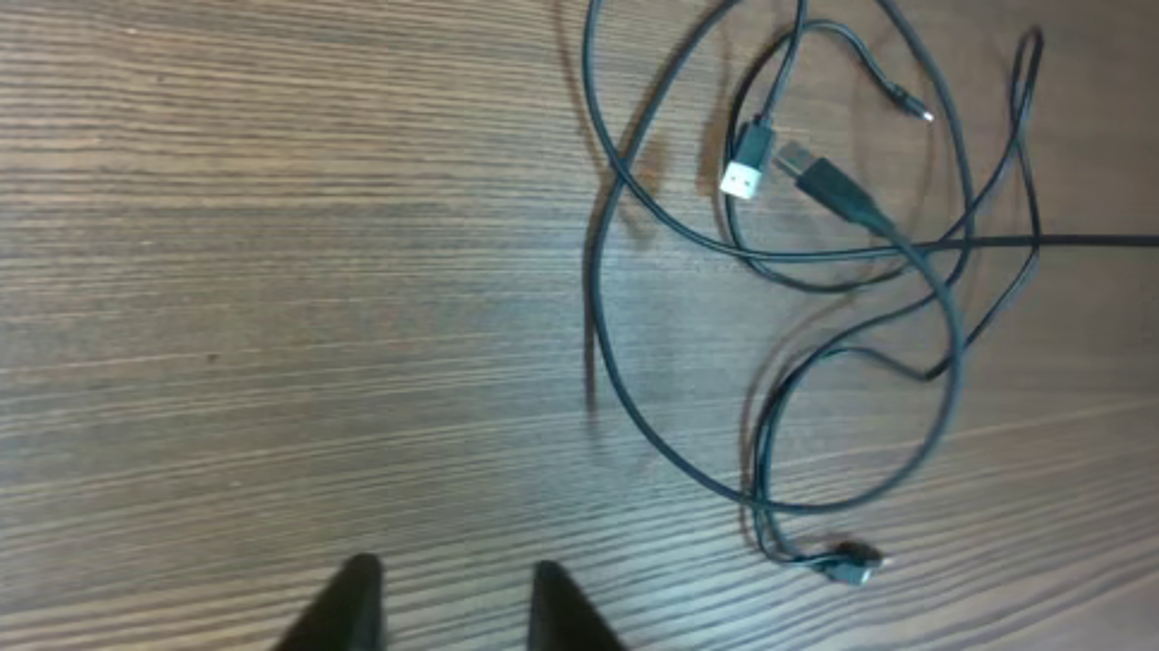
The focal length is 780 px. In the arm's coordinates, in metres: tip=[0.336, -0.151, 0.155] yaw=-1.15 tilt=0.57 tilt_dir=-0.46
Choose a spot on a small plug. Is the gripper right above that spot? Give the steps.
Small plug: pixel (755, 144)
Where the gripper would land: (229, 375)
Error right in the image ~ 0.219 m
Error up in the image ~ 0.085 m
Image right, in the arm's axes = (cos(yaw), sin(yaw)) = (cos(-1.15), sin(-1.15)) = (0.408, -0.913)
Image up, in the arm's axes = (-sin(yaw), cos(yaw)) = (0.913, 0.408)
Move = error right * image right + error up * image up = 0.219 * (0.408, -0.913) + 0.085 * (0.913, 0.408) = (0.167, -0.165) m
Target = tip + move = (0.336, -0.151) + (0.167, -0.165) = (0.503, -0.316) m
Distance to move = sqrt(0.167**2 + (-0.165)**2) = 0.235 m
Lined up (within 0.02 m)? 0.235 >= 0.02, so no
